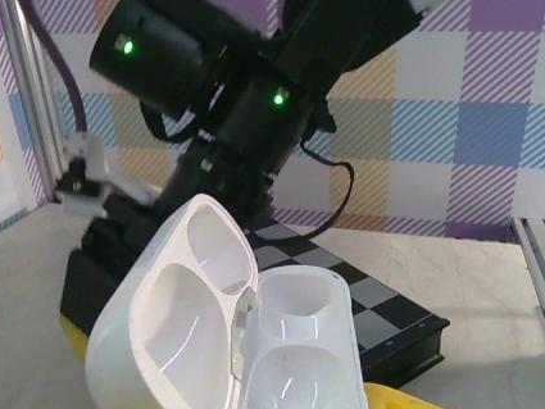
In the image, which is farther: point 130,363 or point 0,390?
point 0,390

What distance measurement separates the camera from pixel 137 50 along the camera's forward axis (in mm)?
269

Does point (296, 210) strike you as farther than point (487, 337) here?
Yes

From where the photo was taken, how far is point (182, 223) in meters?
0.088

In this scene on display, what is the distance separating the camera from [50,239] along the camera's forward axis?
0.704 metres

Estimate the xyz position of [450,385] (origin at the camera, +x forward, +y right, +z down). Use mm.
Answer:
(411, 150, 152)

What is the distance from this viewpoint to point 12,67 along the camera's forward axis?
0.792 metres

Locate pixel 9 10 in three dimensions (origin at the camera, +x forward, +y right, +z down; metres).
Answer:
(0.760, -0.385, -0.283)

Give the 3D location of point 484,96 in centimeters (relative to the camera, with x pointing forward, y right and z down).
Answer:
(65.8, 27.9, -14.2)

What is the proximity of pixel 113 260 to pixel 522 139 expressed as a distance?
1.914ft

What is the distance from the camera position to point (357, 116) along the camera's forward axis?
0.714 metres

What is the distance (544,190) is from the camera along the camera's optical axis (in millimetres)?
682

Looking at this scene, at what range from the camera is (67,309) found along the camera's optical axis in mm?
279

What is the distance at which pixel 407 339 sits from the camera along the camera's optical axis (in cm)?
40.8

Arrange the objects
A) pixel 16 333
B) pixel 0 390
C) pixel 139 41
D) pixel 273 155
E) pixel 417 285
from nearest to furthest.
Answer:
pixel 139 41, pixel 273 155, pixel 0 390, pixel 16 333, pixel 417 285

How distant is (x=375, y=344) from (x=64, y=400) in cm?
26.3

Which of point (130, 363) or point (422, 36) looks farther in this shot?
point (422, 36)

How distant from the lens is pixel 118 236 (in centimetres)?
28.0

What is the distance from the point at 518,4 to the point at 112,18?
0.535 m

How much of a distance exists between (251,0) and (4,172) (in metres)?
0.455

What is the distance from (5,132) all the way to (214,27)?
0.637m

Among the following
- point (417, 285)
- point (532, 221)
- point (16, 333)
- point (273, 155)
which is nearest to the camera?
point (273, 155)

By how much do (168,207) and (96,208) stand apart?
0.061 metres
